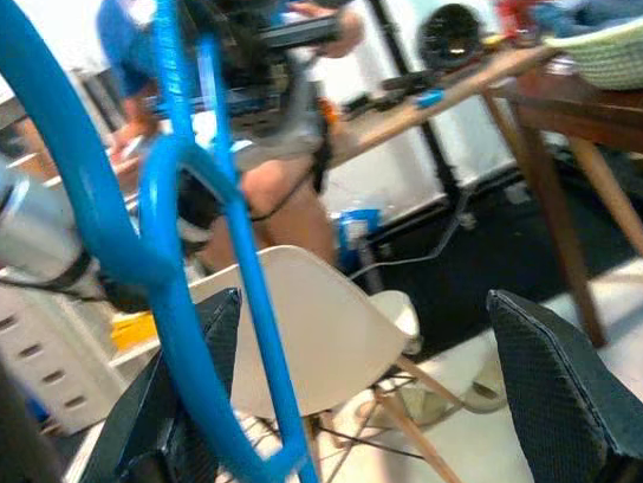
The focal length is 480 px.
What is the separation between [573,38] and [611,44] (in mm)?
51

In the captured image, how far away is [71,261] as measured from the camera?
379 millimetres

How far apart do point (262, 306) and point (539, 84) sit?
88.4 cm

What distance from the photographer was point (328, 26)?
9.57 inches

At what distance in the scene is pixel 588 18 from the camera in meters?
0.649

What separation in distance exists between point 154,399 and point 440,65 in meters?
1.147

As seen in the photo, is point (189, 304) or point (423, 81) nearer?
point (189, 304)

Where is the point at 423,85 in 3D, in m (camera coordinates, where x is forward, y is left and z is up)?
(1.145, -0.246, 0.374)

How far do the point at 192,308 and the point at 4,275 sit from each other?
37.3 cm

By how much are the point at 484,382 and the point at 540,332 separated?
112.6cm

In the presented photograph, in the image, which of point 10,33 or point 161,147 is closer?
point 10,33

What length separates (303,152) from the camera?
316mm

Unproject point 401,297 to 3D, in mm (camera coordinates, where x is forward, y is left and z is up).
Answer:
(952, -159, -112)

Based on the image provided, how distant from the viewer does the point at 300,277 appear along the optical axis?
28.07 inches

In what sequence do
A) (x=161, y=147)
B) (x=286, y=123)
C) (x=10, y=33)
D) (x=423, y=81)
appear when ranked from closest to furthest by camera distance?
(x=10, y=33), (x=161, y=147), (x=286, y=123), (x=423, y=81)

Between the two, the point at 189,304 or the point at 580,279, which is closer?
the point at 189,304

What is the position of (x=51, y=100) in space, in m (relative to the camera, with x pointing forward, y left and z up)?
(0.063, 0.036, 0.019)

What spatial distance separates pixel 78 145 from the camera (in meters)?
0.065

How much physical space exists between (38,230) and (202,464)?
34.4 centimetres

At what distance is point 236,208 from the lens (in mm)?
141

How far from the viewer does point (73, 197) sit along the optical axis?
67mm

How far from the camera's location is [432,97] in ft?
3.306

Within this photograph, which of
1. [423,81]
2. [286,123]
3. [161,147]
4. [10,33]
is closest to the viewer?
[10,33]
